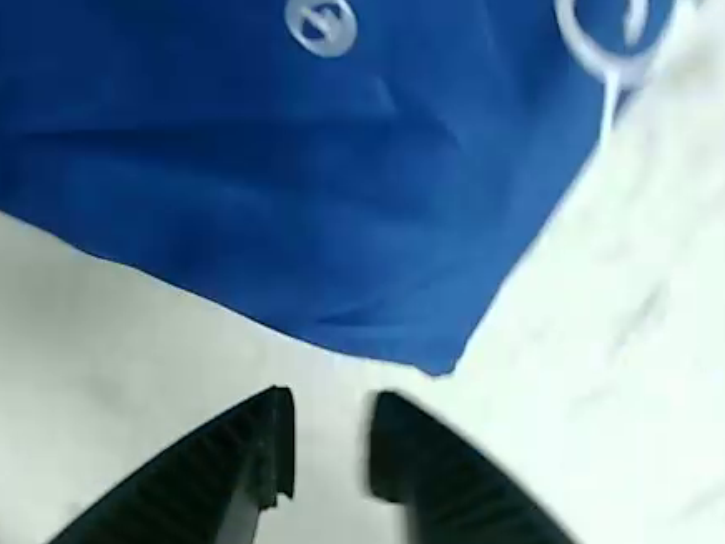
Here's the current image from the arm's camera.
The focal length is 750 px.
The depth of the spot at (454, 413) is 216 mm.
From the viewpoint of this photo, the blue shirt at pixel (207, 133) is 164 mm away.
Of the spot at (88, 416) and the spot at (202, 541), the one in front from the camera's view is the spot at (202, 541).
